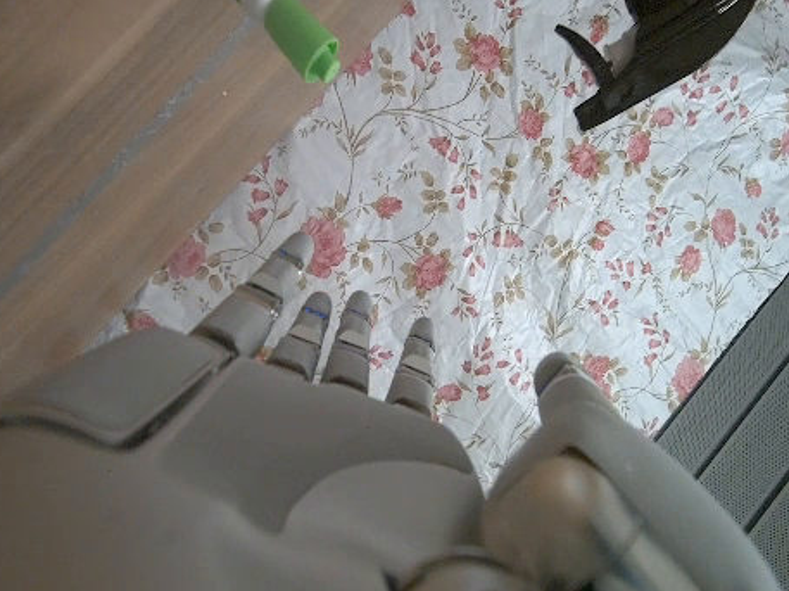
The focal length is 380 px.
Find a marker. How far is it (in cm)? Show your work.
Position in the image: (280, 12)
Edge pixels: (267, 32), (299, 4)
Span in pixels = √((299 - 267)² + (32 - 4)²) = 43 px
True span ≈ 1.5 cm
Depth = focal length · true span / span in pixels = 380 · 1.5 / 43 = 13.3 cm
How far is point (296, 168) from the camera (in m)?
0.573
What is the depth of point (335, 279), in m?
0.598
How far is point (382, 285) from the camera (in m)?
0.616
